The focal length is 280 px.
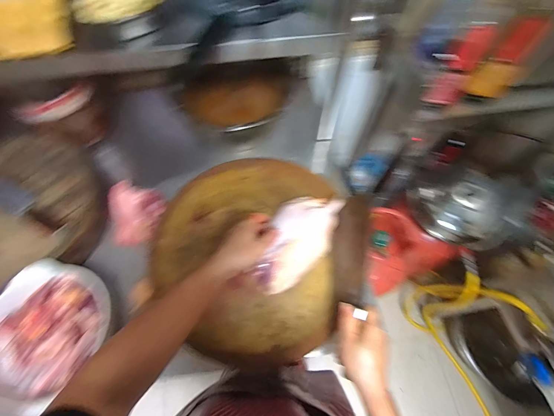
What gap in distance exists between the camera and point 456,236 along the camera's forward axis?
1.003 metres

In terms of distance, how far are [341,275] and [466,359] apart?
1.134m

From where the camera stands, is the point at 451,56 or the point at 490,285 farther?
the point at 490,285

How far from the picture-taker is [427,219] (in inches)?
40.84

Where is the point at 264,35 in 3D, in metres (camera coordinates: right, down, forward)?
(-0.025, -0.348, 0.572)

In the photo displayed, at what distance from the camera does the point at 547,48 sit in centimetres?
72.6

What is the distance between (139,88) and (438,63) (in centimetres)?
82.4

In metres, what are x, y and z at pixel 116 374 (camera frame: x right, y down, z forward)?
(-0.182, 0.189, 0.321)

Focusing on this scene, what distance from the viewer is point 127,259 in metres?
0.657

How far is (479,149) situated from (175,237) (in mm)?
1486

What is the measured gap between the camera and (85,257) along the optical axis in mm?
645

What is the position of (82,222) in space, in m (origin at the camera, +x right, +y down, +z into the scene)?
(-0.426, 0.032, 0.619)

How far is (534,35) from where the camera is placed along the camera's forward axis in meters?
0.711

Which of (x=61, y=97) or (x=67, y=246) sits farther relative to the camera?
(x=61, y=97)

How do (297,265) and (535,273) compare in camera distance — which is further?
(535,273)

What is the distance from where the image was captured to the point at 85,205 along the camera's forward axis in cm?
63.4

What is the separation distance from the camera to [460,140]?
135.9 centimetres

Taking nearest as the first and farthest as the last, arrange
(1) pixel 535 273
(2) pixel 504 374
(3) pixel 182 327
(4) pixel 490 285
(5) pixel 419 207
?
(3) pixel 182 327 < (1) pixel 535 273 < (4) pixel 490 285 < (5) pixel 419 207 < (2) pixel 504 374

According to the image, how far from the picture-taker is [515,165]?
1.274m

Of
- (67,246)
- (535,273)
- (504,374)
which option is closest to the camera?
(67,246)

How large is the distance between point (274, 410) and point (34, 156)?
0.771 m

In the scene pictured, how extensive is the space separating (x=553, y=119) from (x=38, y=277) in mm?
1713

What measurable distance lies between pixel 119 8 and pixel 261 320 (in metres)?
0.579
